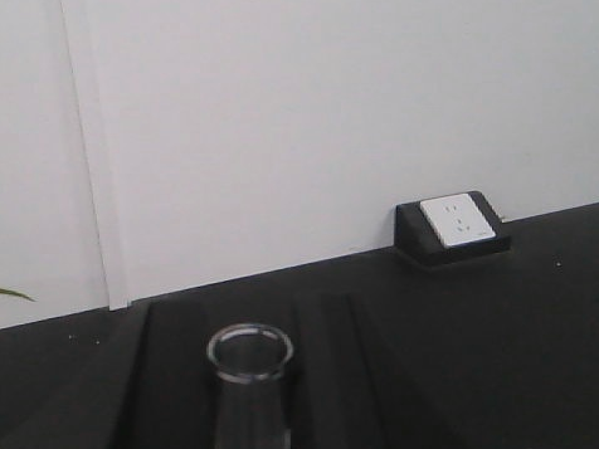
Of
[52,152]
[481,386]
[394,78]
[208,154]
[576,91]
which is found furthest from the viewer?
[576,91]

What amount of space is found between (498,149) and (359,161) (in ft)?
0.823

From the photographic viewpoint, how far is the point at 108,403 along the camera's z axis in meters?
0.083

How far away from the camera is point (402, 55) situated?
897 mm

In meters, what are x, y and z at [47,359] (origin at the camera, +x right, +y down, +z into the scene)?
(-0.304, 0.163, 0.741)

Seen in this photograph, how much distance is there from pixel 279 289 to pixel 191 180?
7.86 inches

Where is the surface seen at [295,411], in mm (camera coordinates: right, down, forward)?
(-1, 26, 89)

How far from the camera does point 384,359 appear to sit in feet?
0.326

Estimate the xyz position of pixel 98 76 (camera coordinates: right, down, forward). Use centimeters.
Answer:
(-24.5, -18.2, 73.6)

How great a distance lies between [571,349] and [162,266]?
0.518 m

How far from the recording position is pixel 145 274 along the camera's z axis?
0.858 metres

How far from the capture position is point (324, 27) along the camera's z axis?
832mm

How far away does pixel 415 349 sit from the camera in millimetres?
751

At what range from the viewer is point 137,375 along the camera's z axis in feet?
0.301

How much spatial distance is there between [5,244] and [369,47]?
0.553 m

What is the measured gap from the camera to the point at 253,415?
0.320ft

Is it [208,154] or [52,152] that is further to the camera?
[208,154]

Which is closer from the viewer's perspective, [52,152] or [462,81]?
[52,152]

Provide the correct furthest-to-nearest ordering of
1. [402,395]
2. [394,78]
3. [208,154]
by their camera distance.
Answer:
[394,78]
[208,154]
[402,395]

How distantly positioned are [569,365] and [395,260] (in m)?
0.297

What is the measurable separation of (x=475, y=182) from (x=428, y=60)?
22.8cm

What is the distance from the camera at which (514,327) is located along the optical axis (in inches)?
31.19

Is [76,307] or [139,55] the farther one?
[76,307]
